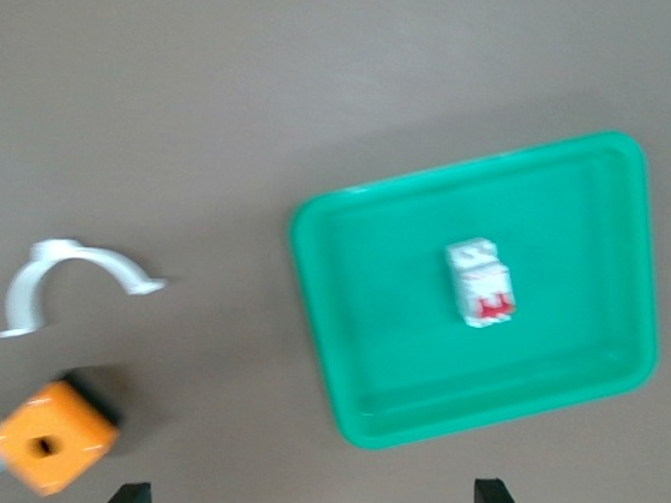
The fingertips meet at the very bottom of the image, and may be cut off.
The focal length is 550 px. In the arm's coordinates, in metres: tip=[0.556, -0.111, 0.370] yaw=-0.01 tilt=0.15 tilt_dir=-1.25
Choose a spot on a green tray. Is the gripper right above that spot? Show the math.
Green tray: pixel (318, 247)
Where the gripper would land: (314, 258)
Gap right in the image ≈ 0.004 m
Gap up in the image ≈ 0.007 m
Image right, in the arm's axes = (cos(yaw), sin(yaw)) = (cos(-0.01), sin(-0.01)) = (1.000, -0.010)
Image up, in the arm's axes = (-sin(yaw), cos(yaw)) = (0.010, 1.000)
Move = gap right × image right + gap up × image up = 0.004 × (1.000, -0.010) + 0.007 × (0.010, 1.000) = (0.004, 0.007) m
Goal = tip + move = (0.556, -0.111) + (0.004, 0.007) = (0.560, -0.104) m
Distance to move = √(0.004² + 0.007²) = 0.008 m
Lined up (within 0.02 m)? 0.008 < 0.02, so yes
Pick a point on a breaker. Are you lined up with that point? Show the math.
Breaker: pixel (481, 283)
Where the gripper would land: (314, 258)
Gap right in the image ≈ 0.146 m
Gap up in the image ≈ -0.018 m
Image right, in the arm's axes = (cos(yaw), sin(yaw)) = (cos(-0.01), sin(-0.01)) = (1.000, -0.010)
Image up, in the arm's axes = (-sin(yaw), cos(yaw)) = (0.010, 1.000)
Move = gap right × image right + gap up × image up = 0.146 × (1.000, -0.010) + (-0.018) × (0.010, 1.000) = (0.146, -0.019) m
Goal = tip + move = (0.556, -0.111) + (0.146, -0.019) = (0.702, -0.130) m
Distance to move = √(0.146² + (-0.019)²) = 0.147 m
Lined up (within 0.02 m)? 0.147 ≥ 0.02, so no
